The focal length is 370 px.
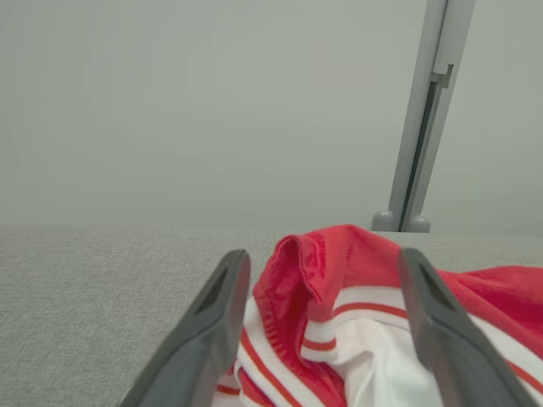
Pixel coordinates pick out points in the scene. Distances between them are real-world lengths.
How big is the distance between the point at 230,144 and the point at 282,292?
531 mm

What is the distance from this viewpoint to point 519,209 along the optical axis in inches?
25.48

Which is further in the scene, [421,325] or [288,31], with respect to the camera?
[288,31]

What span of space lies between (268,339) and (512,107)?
24.24 inches

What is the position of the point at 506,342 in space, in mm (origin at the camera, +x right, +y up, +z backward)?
(95, -57, -135)

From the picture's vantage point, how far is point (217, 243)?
1.143 feet

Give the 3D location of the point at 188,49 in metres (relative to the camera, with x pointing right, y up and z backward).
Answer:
(-0.121, 0.230, -0.601)

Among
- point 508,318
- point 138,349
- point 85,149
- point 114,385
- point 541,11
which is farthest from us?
point 85,149

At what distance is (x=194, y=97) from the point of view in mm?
631

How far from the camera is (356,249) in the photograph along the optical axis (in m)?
0.165

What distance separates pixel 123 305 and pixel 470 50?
1.895 feet

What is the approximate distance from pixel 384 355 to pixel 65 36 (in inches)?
25.58

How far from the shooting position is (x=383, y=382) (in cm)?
14.3

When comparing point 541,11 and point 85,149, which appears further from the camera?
point 85,149

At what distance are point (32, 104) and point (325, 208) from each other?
0.503m

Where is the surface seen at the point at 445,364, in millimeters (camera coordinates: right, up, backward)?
(34, -32, -68)

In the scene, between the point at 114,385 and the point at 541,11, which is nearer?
the point at 114,385

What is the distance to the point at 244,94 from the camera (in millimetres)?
623

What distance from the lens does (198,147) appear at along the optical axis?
0.667 metres

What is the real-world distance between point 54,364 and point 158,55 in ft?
1.649

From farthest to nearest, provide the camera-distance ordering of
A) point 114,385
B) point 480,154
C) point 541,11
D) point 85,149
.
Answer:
point 85,149 → point 480,154 → point 541,11 → point 114,385

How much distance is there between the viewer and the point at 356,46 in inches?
22.70

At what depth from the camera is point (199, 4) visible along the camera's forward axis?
1.883 feet
